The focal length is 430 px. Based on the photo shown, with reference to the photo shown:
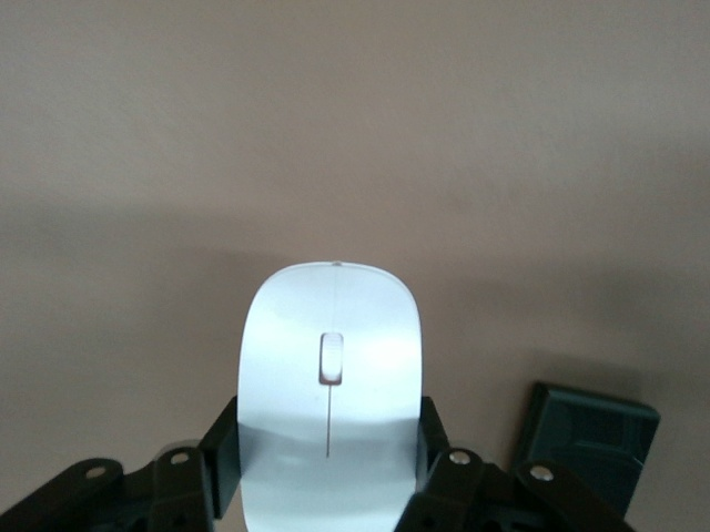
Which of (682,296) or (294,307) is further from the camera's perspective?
(682,296)

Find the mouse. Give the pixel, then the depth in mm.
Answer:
(330, 399), 133 mm

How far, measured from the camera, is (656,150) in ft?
0.76

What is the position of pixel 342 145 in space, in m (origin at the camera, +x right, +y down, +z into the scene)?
(-0.008, -0.065, 0.225)

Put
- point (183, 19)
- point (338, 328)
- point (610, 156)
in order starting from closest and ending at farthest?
point (338, 328), point (183, 19), point (610, 156)

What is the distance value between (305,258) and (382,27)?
0.410 ft

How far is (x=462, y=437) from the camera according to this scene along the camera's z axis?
10.01 inches

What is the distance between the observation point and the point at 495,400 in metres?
0.25

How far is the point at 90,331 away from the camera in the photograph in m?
0.23

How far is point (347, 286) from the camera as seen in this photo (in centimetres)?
13.2

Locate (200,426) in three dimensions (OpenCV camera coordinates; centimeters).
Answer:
(-9.1, 9.0, 24.6)

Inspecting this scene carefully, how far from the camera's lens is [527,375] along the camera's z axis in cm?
25.0

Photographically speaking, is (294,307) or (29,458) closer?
(294,307)

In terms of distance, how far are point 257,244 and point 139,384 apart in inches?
4.13

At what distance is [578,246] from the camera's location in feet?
0.78

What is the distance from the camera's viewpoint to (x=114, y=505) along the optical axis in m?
0.10

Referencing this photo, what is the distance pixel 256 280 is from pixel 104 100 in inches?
4.69

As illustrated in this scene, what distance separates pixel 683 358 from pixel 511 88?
0.616 ft
